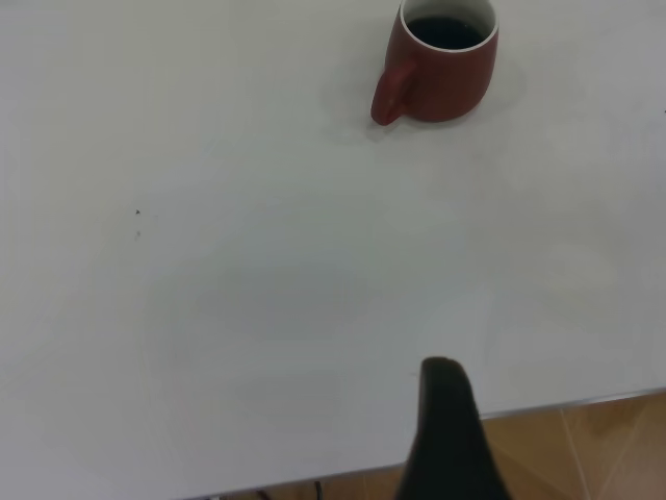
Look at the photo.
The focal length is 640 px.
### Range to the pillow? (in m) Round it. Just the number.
Not found

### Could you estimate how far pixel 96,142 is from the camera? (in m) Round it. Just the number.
0.56

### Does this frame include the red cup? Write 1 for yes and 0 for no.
1

